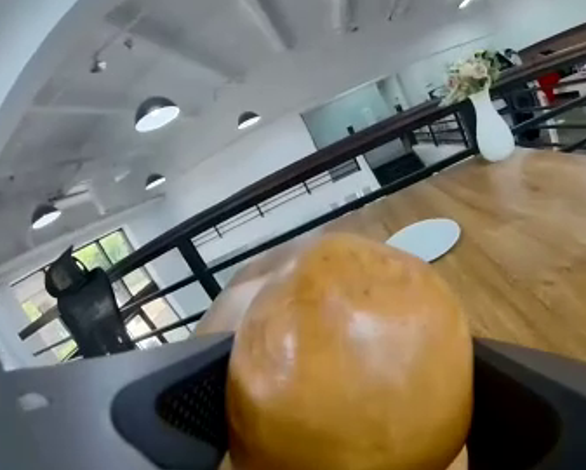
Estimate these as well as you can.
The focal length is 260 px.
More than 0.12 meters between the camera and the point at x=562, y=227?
yes
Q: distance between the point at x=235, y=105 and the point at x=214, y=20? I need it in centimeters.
276.7 centimeters
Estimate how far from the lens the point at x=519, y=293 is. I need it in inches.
9.2 inches
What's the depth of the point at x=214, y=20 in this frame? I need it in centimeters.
366.5 centimeters
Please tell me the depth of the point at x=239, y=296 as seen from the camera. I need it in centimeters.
70.0 centimeters
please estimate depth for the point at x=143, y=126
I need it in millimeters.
2914 millimeters
